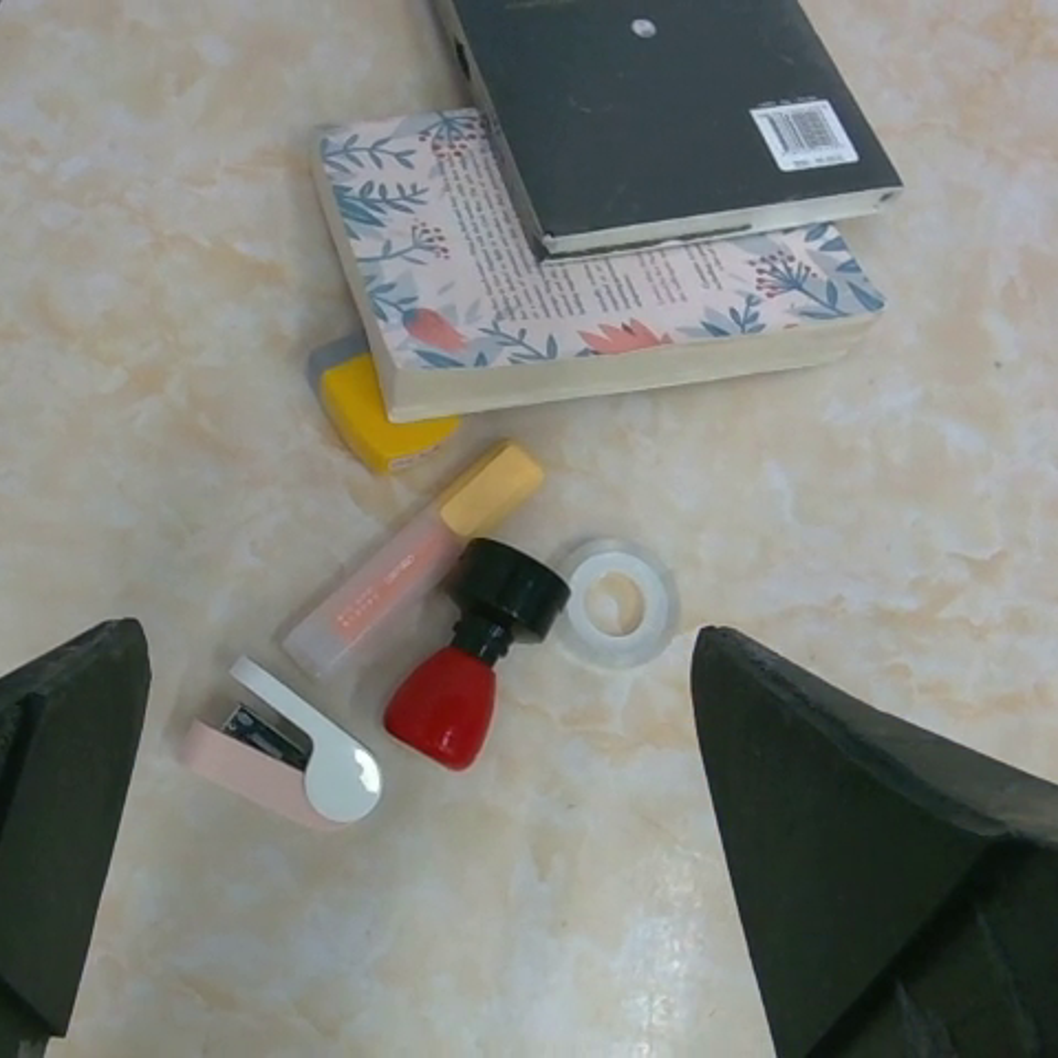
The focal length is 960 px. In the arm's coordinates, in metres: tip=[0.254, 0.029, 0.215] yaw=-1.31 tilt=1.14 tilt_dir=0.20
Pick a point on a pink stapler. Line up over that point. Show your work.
Pink stapler: pixel (278, 746)
Where the gripper would land: (336, 727)
Offset right in the picture ≈ -0.019 m
Offset up in the picture ≈ -0.005 m
Picture right, in the arm's axes = (cos(yaw), sin(yaw)) = (cos(-1.31), sin(-1.31)) = (0.258, -0.966)
Picture up, in the arm's axes = (-sin(yaw), cos(yaw)) = (0.966, 0.258)
Move = offset right · picture right + offset up · picture up = -0.019 · (0.258, -0.966) + (-0.005) · (0.966, 0.258) = (-0.010, 0.017) m
Goal = tip + move = (0.254, 0.029) + (-0.010, 0.017) = (0.244, 0.046) m
Length of the move = √((-0.010)² + 0.017²) = 0.01972 m
Lined up to begin with (within 0.02 m)? 0.01972 < 0.02, so yes
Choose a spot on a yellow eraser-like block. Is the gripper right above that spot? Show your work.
Yellow eraser-like block: pixel (375, 413)
Where the gripper would land: (336, 727)
Offset right in the picture ≈ 0.011 m
Offset up in the picture ≈ 0.113 m
Picture right, in the arm's axes = (cos(yaw), sin(yaw)) = (cos(-1.31), sin(-1.31)) = (0.258, -0.966)
Picture up, in the arm's axes = (-sin(yaw), cos(yaw)) = (0.966, 0.258)
Move = offset right · picture right + offset up · picture up = 0.011 · (0.258, -0.966) + 0.113 · (0.966, 0.258) = (0.112, 0.019) m
Goal = tip + move = (0.254, 0.029) + (0.112, 0.019) = (0.366, 0.048) m
Length of the move = √(0.112² + 0.019²) = 0.114 m
Lined up (within 0.02 m)? 0.114 ≥ 0.02, so no
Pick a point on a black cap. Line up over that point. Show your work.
Black cap: pixel (508, 585)
Where the gripper would land: (336, 727)
Offset right in the picture ≈ 0.058 m
Offset up in the picture ≈ 0.049 m
Picture right, in the arm's axes = (cos(yaw), sin(yaw)) = (cos(-1.31), sin(-1.31)) = (0.258, -0.966)
Picture up, in the arm's axes = (-sin(yaw), cos(yaw)) = (0.966, 0.258)
Move = offset right · picture right + offset up · picture up = 0.058 · (0.258, -0.966) + 0.049 · (0.966, 0.258) = (0.062, -0.043) m
Goal = tip + move = (0.254, 0.029) + (0.062, -0.043) = (0.316, -0.014) m
Length of the move = √(0.062² + (-0.043)²) = 0.075 m
Lined up to begin with (within 0.02 m)? 0.075 ≥ 0.02, so no
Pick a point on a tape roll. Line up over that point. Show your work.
Tape roll: pixel (620, 602)
Where the gripper would land: (336, 727)
Offset right in the picture ≈ 0.110 m
Offset up in the picture ≈ 0.050 m
Picture right, in the arm's axes = (cos(yaw), sin(yaw)) = (cos(-1.31), sin(-1.31)) = (0.258, -0.966)
Picture up, in the arm's axes = (-sin(yaw), cos(yaw)) = (0.966, 0.258)
Move = offset right · picture right + offset up · picture up = 0.110 · (0.258, -0.966) + 0.050 · (0.966, 0.258) = (0.077, -0.093) m
Goal = tip + move = (0.254, 0.029) + (0.077, -0.093) = (0.331, -0.064) m
Length of the move = √(0.077² + (-0.093)²) = 0.121 m
Lined up to begin with (within 0.02 m)? 0.121 ≥ 0.02, so no
